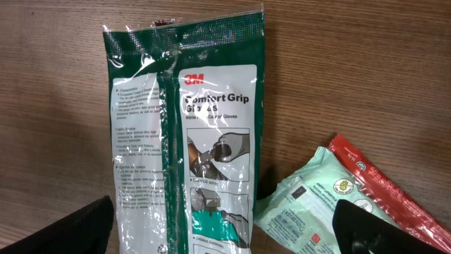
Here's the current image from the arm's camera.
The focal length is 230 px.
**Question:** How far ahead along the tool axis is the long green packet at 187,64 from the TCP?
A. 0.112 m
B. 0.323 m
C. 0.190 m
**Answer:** A

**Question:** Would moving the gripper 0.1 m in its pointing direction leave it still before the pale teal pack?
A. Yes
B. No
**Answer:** B

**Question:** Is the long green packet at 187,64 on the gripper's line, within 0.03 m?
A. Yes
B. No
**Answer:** B

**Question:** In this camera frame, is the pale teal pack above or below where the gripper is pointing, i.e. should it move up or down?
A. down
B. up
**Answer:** A

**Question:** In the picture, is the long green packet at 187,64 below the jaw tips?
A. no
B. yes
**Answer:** A

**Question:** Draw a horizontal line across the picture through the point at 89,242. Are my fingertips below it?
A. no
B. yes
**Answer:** A

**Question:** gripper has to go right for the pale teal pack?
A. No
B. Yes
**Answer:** B

